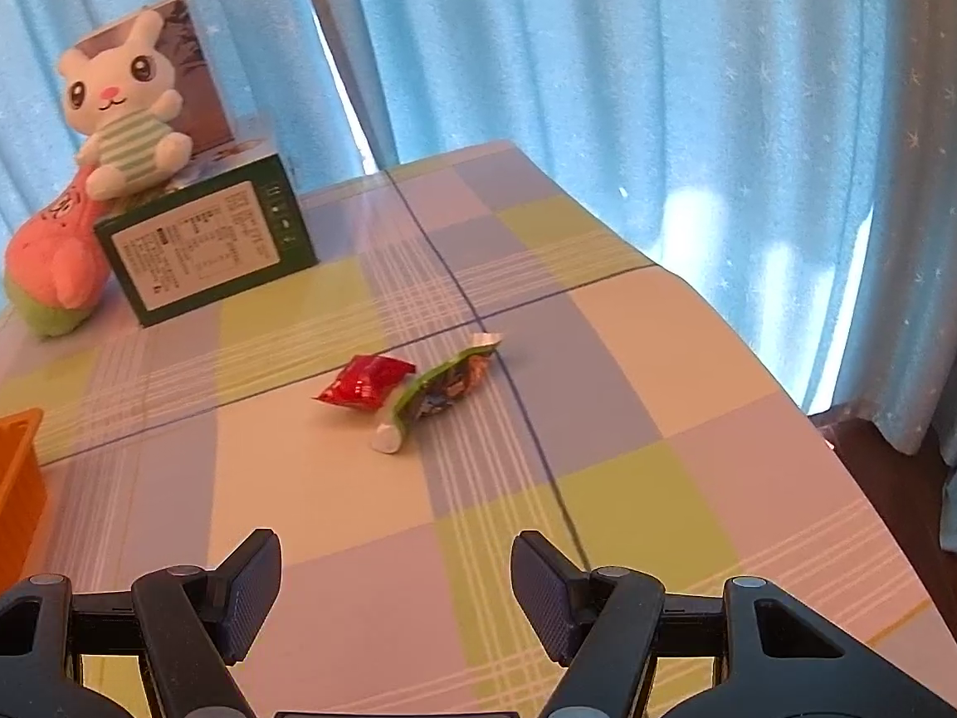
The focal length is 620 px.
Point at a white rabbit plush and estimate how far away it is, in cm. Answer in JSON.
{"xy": [123, 100], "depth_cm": 52.1}
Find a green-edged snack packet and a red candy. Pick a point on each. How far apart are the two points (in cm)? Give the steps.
Green-edged snack packet: at (432, 392), depth ≈ 40.7 cm
Red candy: at (367, 380), depth ≈ 42.6 cm
Difference in the image plane ≈ 4.4 cm
Depth difference = 42.6 - 40.7 = 1.9 cm
Total distance = √(difference in the image plane² + depth difference²) = √(4.4² + 1.9²) = 4.8 cm
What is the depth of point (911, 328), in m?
0.931
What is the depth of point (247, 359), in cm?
53.2
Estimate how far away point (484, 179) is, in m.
0.702
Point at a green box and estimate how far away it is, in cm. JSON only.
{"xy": [224, 231], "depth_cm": 59.0}
